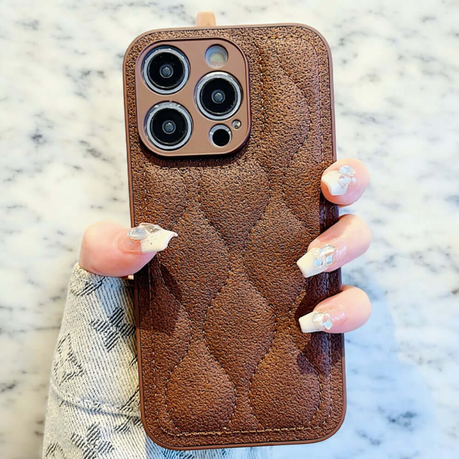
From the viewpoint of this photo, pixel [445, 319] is 340 millimetres away.
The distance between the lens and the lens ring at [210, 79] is 273 millimetres.
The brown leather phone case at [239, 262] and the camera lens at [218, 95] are 60 millimetres apart.
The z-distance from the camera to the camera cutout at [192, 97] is 272 millimetres.
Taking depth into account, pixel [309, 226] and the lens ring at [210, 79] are 63 millimetres apart.
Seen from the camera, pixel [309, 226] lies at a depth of 277 millimetres.
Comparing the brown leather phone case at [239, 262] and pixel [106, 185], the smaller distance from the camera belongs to the brown leather phone case at [239, 262].
